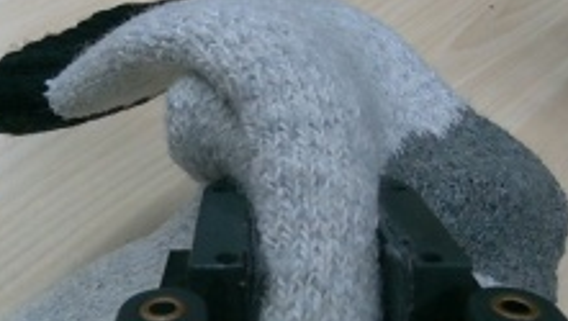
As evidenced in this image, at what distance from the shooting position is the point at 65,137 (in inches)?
11.72

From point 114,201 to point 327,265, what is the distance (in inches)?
8.39

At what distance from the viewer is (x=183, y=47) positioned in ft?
0.35

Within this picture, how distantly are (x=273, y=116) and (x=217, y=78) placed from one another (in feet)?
0.05

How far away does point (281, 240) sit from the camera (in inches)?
3.46

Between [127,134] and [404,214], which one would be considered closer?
[404,214]

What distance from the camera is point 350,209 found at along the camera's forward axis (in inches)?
3.55

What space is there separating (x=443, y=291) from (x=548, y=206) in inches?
2.87

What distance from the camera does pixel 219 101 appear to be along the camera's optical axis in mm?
104

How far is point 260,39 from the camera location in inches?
3.92

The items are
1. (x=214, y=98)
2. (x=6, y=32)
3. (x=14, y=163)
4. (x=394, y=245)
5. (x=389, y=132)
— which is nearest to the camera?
(x=394, y=245)

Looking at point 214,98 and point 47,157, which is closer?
point 214,98

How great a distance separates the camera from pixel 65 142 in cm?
29.6

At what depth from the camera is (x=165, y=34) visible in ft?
0.36

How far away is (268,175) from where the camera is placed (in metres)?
0.09

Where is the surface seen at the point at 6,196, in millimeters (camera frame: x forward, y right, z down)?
(274, -140, 18)

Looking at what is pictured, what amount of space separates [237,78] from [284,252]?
0.03m

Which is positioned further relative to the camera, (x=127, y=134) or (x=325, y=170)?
(x=127, y=134)

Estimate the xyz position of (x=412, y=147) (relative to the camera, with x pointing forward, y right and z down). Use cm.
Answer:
(12.6, 2.8, -0.3)

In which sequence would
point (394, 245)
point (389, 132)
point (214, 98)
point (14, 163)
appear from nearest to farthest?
point (394, 245) → point (214, 98) → point (389, 132) → point (14, 163)

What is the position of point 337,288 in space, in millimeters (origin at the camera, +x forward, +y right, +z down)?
(84, 8, 19)

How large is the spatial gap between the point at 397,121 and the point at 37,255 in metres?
0.20

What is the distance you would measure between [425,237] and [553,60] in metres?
0.33
